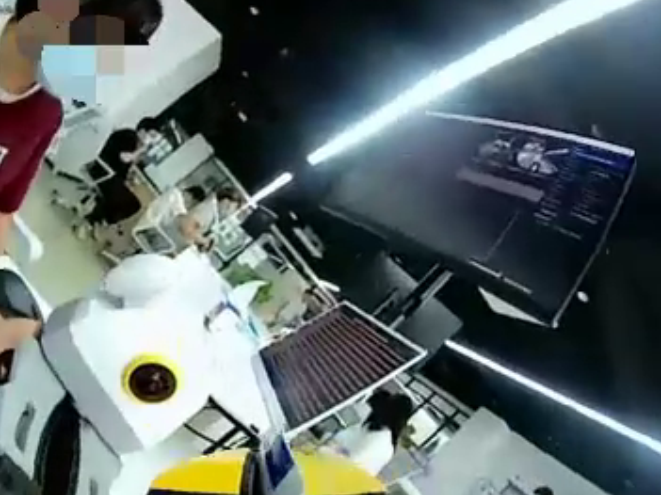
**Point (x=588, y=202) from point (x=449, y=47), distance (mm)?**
2332 mm.

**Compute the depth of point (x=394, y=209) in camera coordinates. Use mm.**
795 mm.

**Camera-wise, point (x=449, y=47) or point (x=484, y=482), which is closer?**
Point (x=449, y=47).

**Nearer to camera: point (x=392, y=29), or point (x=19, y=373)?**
Point (x=19, y=373).

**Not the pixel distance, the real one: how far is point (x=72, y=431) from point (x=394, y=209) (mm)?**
718 mm.

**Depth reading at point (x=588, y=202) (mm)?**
543 mm.

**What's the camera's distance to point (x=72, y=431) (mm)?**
140 mm.

